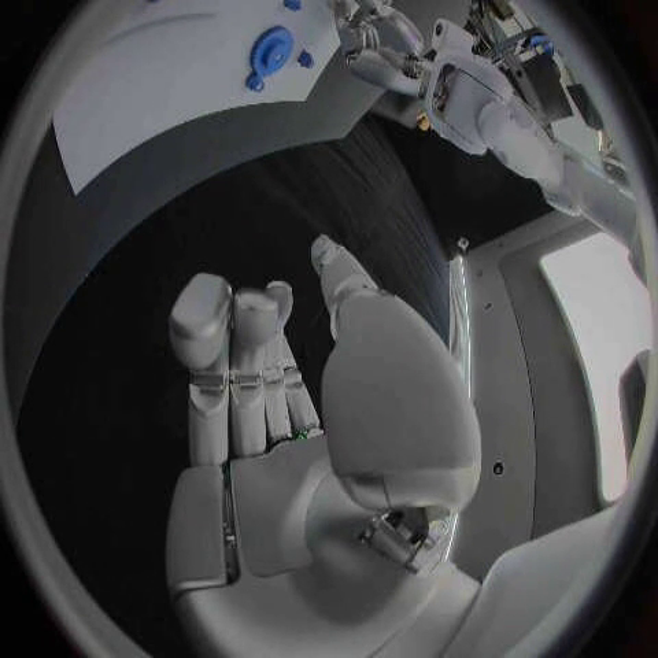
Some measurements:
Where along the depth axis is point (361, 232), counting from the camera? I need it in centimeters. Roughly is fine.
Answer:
Roughly 109 cm from the viewpoint.
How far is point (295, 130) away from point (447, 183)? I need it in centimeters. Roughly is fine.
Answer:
It's about 256 cm.
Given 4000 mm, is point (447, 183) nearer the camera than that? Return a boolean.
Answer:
True
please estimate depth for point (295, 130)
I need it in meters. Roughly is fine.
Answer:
The depth is 0.33 m.
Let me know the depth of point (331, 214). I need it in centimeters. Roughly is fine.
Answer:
95 cm, roughly.
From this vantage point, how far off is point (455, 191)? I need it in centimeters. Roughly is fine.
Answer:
Somewhere near 184 cm.
